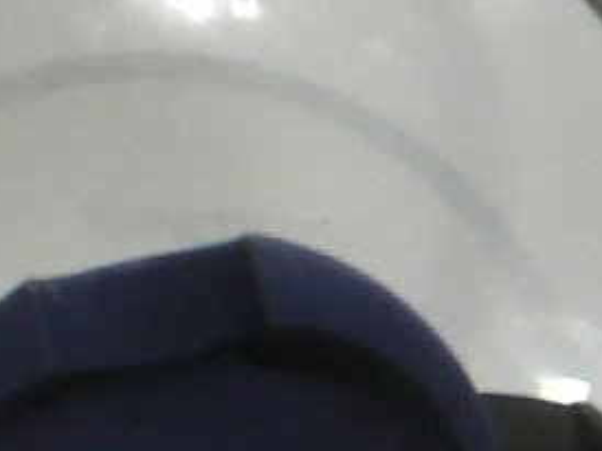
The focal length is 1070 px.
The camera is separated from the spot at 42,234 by 0.202 m.
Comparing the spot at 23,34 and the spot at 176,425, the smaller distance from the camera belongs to the spot at 176,425.
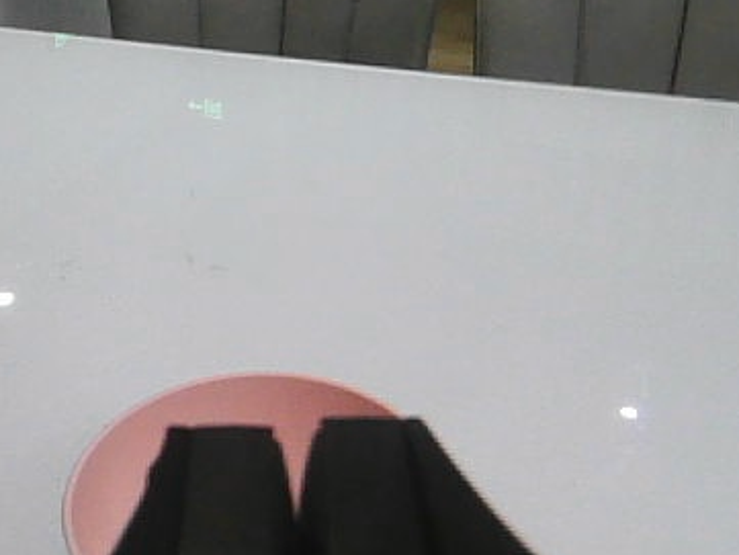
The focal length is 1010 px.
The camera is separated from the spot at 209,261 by 0.607 m.
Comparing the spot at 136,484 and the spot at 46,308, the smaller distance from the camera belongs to the spot at 136,484.
